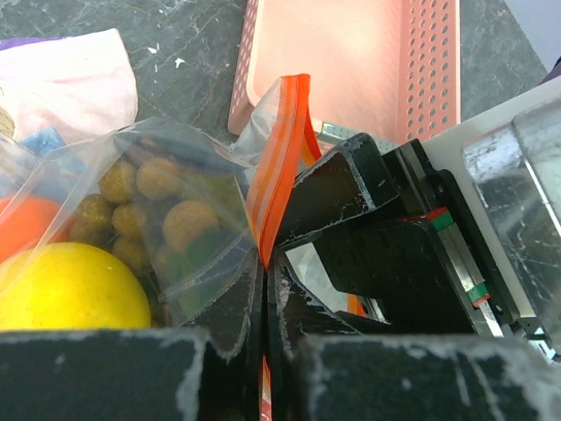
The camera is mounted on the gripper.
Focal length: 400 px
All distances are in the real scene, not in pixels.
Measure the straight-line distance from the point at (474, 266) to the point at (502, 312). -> 1.7cm
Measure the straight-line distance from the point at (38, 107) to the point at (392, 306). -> 26.4cm
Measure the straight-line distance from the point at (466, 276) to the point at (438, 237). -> 1.5cm
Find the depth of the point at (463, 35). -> 53.7cm
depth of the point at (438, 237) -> 11.5cm
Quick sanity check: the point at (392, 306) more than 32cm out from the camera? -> no
